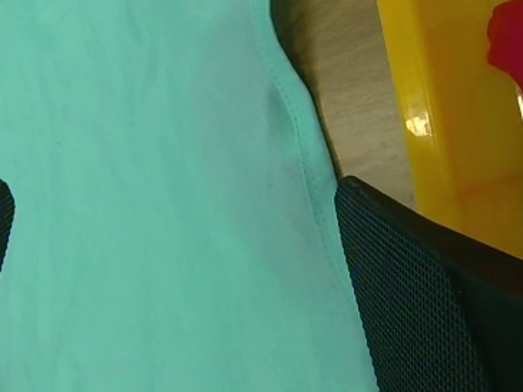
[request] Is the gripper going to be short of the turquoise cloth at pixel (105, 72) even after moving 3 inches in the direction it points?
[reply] Yes
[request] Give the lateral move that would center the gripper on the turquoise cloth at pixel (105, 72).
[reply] Left 5.0 centimetres
